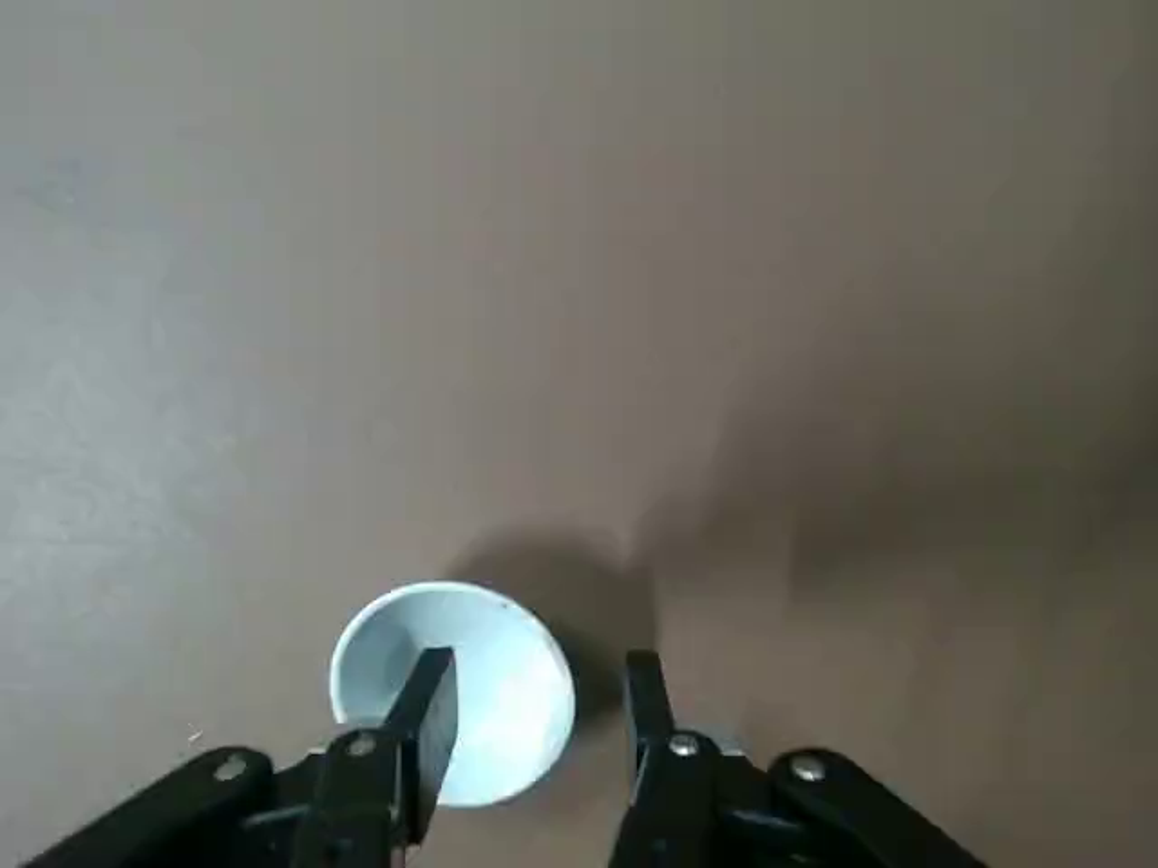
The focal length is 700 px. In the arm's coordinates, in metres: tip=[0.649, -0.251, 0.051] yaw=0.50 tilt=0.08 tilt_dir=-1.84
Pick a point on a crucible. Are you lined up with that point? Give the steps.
Crucible: at (511, 698)
Spot straight below the gripper: (554, 631)
Gap right in the picture ≈ -0.012 m
Gap up in the picture ≈ -0.022 m
Picture right, in the arm's axes = (cos(yaw), sin(yaw)) = (cos(0.50), sin(0.50)) = (0.878, 0.479)
Picture up, in the arm's axes = (-sin(yaw), cos(yaw)) = (-0.479, 0.878)
Move = gap right × picture right + gap up × picture up = -0.012 × (0.878, 0.479) + (-0.022) × (-0.479, 0.878) = (0.000, -0.025) m
Goal = tip + move = (0.649, -0.251) + (0.000, -0.025) = (0.649, -0.276) m
Length of the move = √(0.000² + (-0.025)²) = 0.025 m
Lined up (within 0.02 m)? 0.025 ≥ 0.02, so no
